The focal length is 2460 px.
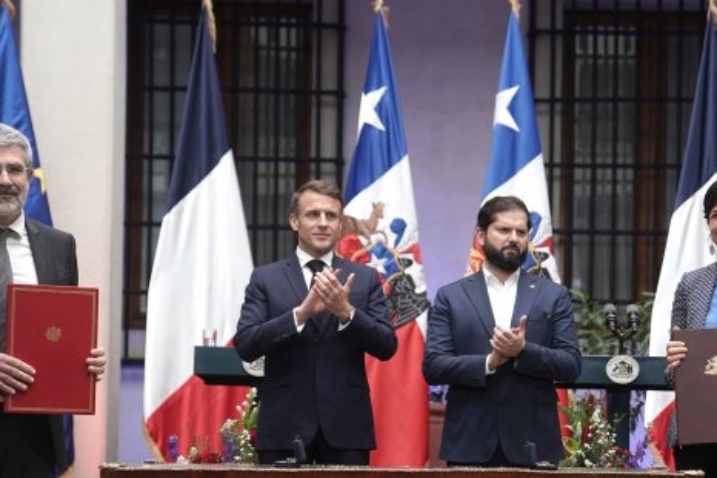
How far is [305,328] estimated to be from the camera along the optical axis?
9.11 m

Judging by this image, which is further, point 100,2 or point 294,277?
point 100,2

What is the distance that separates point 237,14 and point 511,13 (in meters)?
2.15

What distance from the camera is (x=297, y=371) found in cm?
908

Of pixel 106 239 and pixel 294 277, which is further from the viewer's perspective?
pixel 106 239

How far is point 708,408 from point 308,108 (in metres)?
7.47

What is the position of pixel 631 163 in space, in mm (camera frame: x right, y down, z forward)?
(1685, -465, 15203)

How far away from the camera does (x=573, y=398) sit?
12.1 metres

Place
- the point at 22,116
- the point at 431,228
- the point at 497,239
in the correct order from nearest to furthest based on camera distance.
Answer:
the point at 497,239 → the point at 22,116 → the point at 431,228

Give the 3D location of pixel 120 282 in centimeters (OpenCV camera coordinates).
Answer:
(-118, 21, 1224)

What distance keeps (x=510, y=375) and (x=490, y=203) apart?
0.68 meters

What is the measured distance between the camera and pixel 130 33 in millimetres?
15152

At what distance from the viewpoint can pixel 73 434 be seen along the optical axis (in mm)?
11830

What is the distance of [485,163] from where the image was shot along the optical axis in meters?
15.1

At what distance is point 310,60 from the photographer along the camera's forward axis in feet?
49.9

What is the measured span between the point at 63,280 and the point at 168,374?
4570mm

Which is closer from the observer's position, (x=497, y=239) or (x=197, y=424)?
(x=497, y=239)

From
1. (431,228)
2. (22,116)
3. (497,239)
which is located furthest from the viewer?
(431,228)

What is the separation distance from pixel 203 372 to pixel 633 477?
3042mm

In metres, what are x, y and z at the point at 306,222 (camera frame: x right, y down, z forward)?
(-0.19, -0.06, 9.25)

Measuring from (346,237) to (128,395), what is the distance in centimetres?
264

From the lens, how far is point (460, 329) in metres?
9.14

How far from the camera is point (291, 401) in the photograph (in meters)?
9.03
